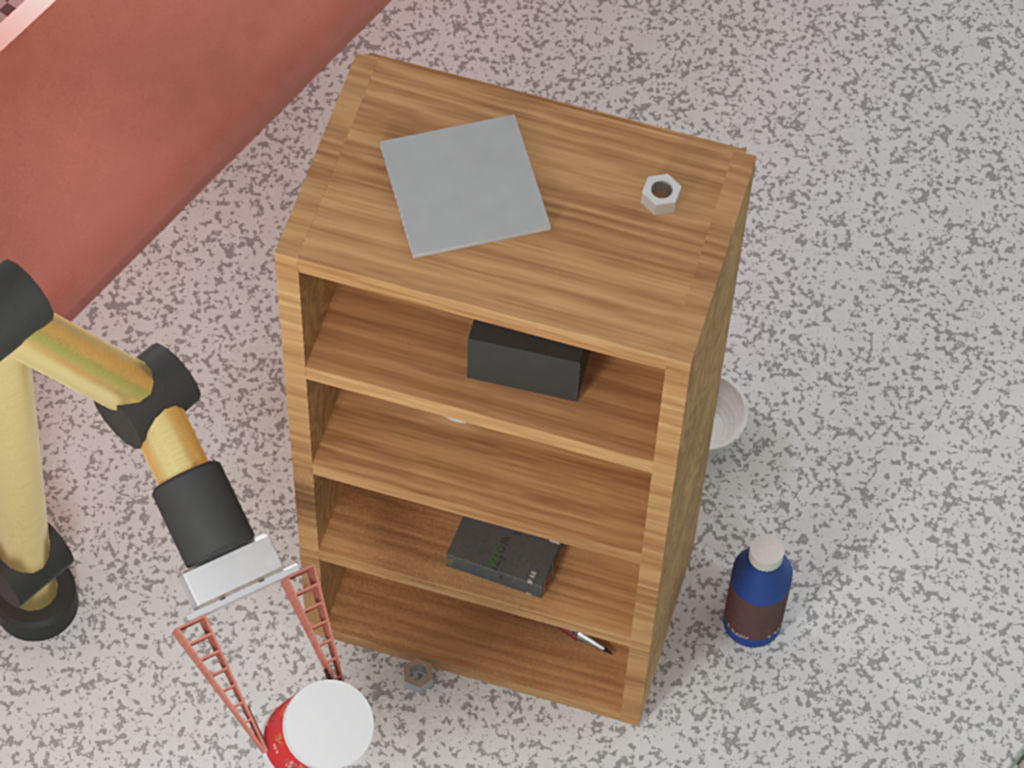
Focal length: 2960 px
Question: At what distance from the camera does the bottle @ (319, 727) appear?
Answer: Around 7.3 feet.

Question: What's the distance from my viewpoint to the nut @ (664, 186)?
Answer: The depth is 7.2 feet.

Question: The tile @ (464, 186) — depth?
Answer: Somewhere near 7.2 feet.

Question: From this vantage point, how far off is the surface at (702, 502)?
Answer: The depth is 9.1 feet.

